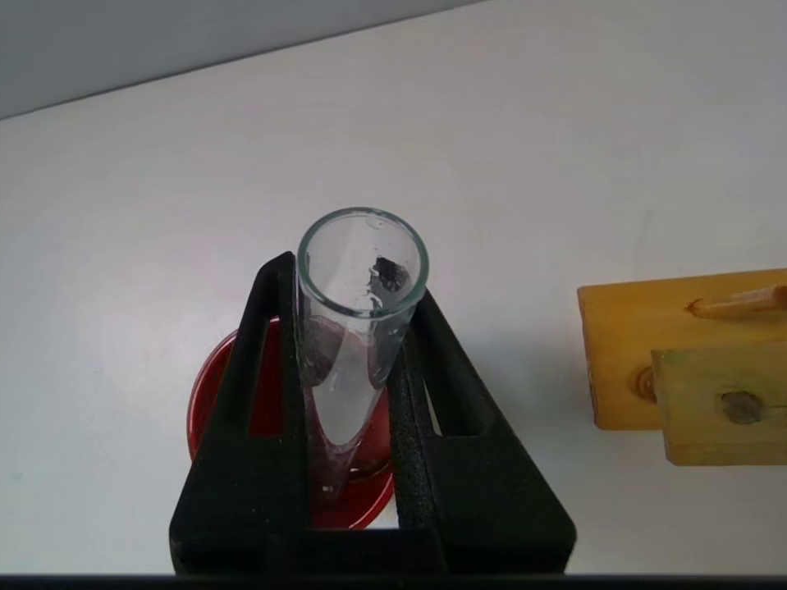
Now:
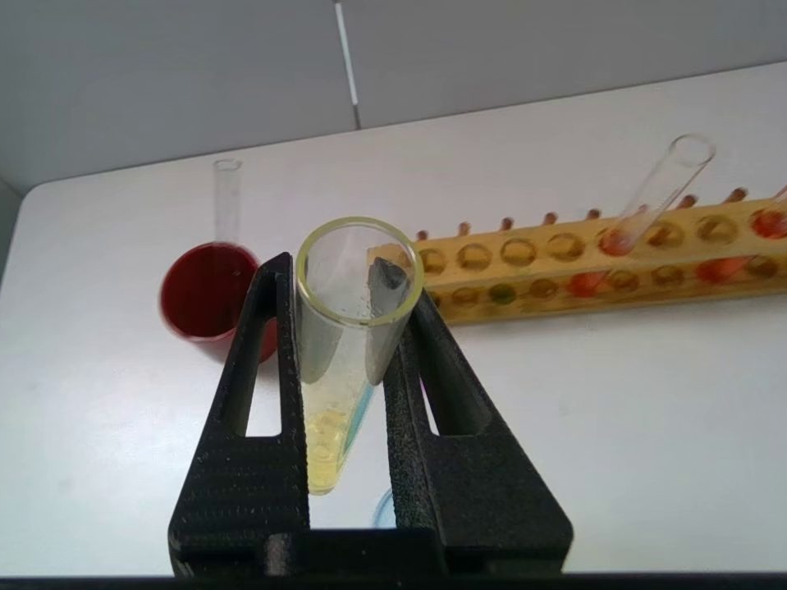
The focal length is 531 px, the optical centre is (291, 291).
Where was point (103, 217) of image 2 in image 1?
[80, 185]
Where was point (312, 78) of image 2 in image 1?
out of view
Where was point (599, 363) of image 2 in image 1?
out of view
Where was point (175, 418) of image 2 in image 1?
hidden
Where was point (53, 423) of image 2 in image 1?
[52, 538]
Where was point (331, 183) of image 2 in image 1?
[479, 107]
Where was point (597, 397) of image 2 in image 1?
out of view
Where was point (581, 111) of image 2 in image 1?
out of view
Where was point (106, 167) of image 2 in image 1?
[72, 94]
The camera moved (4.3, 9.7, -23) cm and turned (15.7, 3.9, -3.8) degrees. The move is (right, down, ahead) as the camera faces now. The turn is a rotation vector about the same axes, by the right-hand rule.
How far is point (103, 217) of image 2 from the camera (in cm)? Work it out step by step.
In image 1: (80, 185)
Lens distortion: small
Corrected for the turn = (80, 185) rotated by (-15.7, -3.9, 3.8) degrees = (44, 316)
Shift in y = 316 - 217 = 99 px
Pixels from centre = 316 - 291 = 25 px
Depth = (focal length * move down - pixels from centre * move ahead) / shift = (531 * 9.7 - 25 * (-23)) / 99 = (5150.7 - (-575)) / 99 = 5725.7 / 99 = 57.8 cm
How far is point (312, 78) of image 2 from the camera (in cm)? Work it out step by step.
In image 1: out of view, so can't triangulate
Estimated depth ~ 48.3 cm
